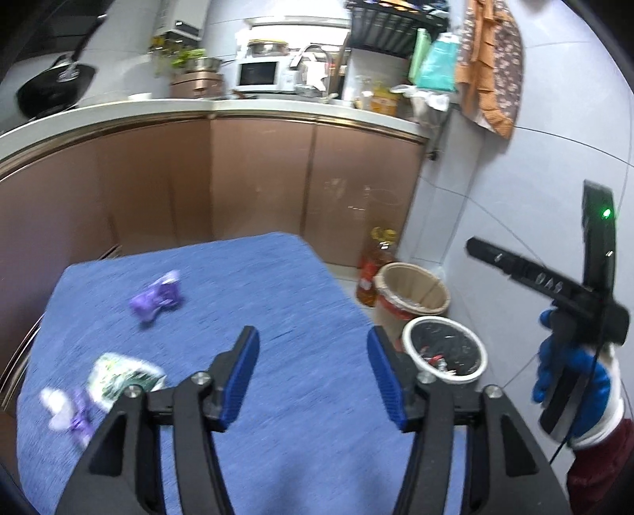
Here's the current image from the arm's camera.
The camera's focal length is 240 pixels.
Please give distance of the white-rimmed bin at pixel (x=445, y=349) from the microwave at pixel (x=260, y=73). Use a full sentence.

The straight-line distance between the white-rimmed bin at pixel (x=445, y=349) and the microwave at pixel (x=260, y=73) is 165.5 centimeters.

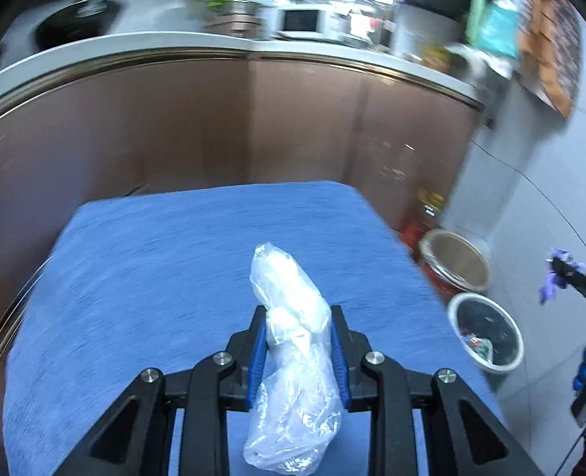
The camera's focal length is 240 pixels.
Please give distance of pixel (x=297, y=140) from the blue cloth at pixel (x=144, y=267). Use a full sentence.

The straight-line distance between pixel (x=297, y=140) and the blue cloth at pixel (x=144, y=267) is 82.1 centimeters.

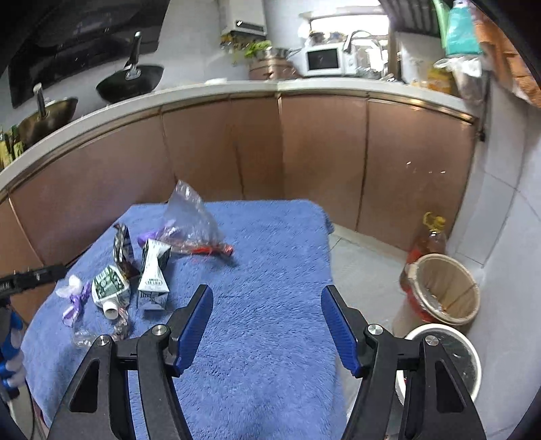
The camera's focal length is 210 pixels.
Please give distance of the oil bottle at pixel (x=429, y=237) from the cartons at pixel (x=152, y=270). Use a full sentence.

The straight-line distance between the oil bottle at pixel (x=429, y=237) and the cartons at pixel (x=152, y=270) is 86.2 centimeters.

